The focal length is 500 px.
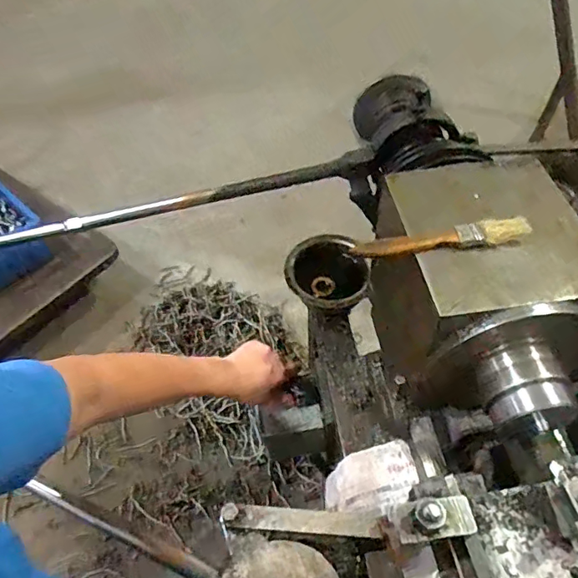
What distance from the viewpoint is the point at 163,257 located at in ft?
5.672

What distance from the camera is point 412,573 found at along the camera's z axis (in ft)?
1.199

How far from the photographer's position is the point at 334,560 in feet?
1.379

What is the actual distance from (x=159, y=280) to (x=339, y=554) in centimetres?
146.8

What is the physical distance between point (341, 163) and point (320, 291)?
0.676 feet

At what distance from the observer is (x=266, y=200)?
6.053 feet

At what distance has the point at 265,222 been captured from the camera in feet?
6.139

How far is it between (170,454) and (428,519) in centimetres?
113.7

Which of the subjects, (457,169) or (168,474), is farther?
(168,474)

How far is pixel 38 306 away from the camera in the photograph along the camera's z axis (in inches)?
60.13

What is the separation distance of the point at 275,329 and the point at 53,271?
0.671 meters

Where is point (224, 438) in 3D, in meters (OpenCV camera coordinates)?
(-0.176, 0.405, 1.364)

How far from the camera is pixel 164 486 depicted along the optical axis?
4.311ft

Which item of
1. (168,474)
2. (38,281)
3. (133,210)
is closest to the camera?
(133,210)

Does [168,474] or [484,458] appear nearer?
[484,458]

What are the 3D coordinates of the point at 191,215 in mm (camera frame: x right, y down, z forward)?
(-354, -266, 1827)

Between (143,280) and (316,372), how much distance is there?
1150mm

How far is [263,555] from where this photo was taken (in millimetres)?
402

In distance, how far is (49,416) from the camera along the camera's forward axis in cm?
35.7

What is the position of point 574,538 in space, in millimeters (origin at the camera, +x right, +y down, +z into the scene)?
(212, 186, 374)

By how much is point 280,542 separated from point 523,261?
0.303m

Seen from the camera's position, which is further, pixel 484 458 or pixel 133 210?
pixel 133 210

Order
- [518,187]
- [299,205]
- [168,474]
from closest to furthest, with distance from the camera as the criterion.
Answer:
1. [518,187]
2. [168,474]
3. [299,205]
